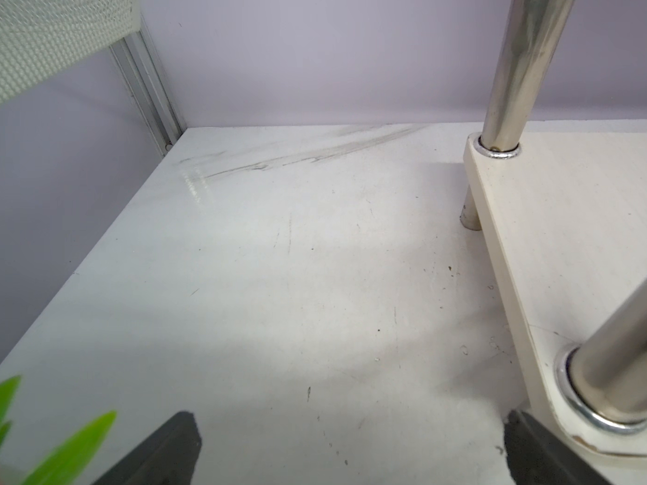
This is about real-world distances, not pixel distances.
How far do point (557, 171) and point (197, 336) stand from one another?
251 millimetres

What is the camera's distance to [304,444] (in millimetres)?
162

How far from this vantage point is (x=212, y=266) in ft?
0.841

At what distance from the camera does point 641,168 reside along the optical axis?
0.177m

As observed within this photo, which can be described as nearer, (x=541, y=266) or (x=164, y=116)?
(x=541, y=266)

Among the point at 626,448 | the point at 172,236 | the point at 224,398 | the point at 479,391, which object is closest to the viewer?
the point at 626,448

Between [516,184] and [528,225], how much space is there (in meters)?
0.035

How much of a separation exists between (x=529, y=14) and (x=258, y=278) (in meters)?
0.223

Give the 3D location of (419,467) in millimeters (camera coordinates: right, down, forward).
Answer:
(48, 103, 146)

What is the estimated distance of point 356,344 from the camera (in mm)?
194

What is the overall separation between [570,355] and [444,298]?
0.103 metres

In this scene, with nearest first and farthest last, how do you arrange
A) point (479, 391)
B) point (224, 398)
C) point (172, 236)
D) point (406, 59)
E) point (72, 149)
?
1. point (479, 391)
2. point (224, 398)
3. point (172, 236)
4. point (72, 149)
5. point (406, 59)

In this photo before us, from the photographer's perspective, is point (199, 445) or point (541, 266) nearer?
point (199, 445)

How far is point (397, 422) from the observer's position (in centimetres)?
16.1

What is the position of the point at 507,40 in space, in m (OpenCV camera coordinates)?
(0.102, -0.105, 0.167)

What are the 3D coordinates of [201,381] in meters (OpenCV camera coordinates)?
(-0.071, 0.078, 0.193)

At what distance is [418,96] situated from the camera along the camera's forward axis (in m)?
0.395

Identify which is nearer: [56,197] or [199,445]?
[199,445]

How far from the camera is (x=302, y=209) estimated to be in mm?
291

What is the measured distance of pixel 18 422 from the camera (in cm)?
19.3

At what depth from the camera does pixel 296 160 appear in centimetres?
35.0

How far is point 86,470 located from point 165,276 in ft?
0.394

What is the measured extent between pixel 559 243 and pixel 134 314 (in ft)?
0.880
